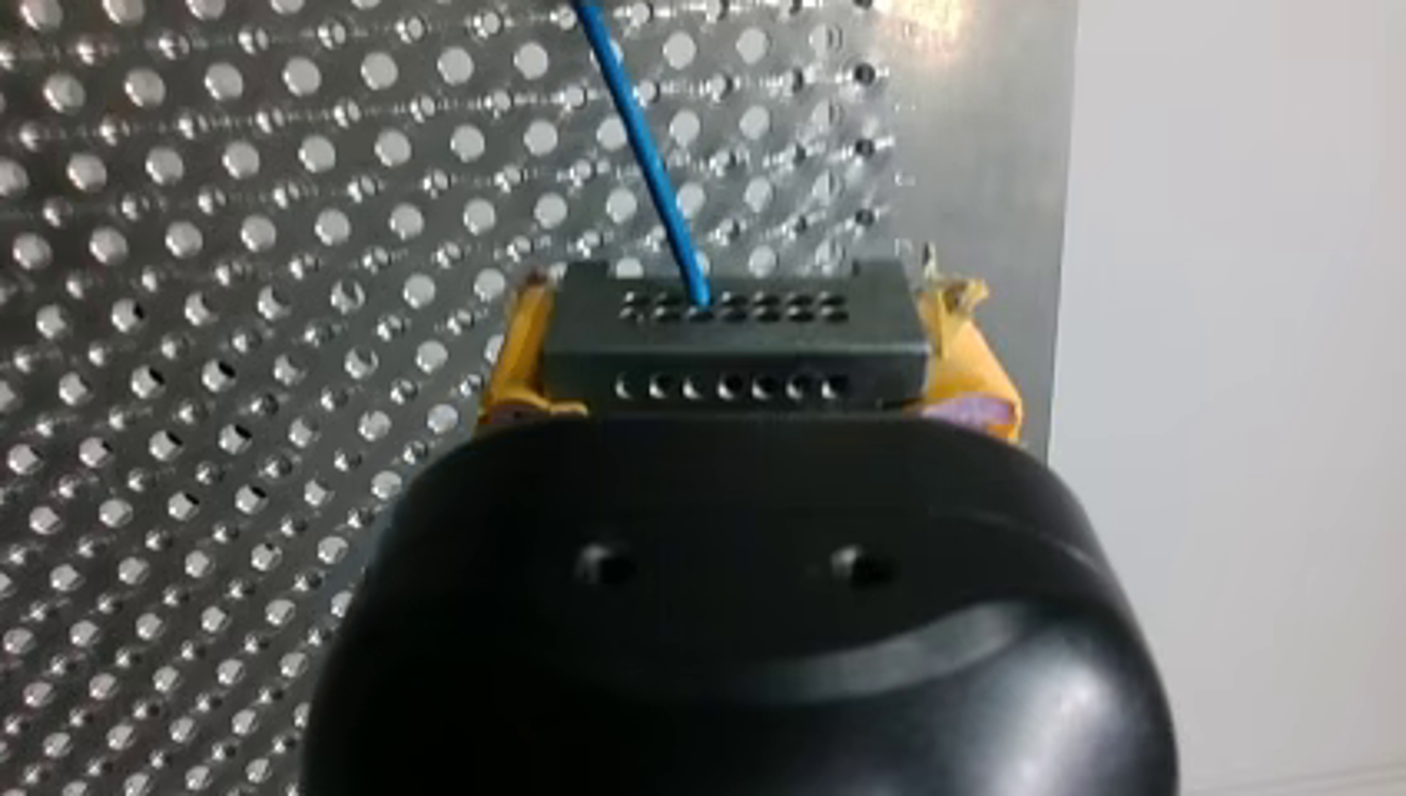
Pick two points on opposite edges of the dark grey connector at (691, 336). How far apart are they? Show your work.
Physical span ≈ 4.2 cm
Edges: (545, 336), (923, 336)
Span in pixels = 923 - 545 = 378 px
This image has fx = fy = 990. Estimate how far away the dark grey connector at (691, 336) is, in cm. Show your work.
Distance from the camera = focal length * physical span / span in pixels = 990 * 4.2 / 378 = 11.0 cm
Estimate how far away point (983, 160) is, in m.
0.292
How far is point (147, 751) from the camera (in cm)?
33.2
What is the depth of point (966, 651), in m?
0.064
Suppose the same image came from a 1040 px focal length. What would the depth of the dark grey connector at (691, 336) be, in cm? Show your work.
Distance from the camera = focal length * physical span / span in pixels = 1040 * 4.2 / 378 = 11.6 cm
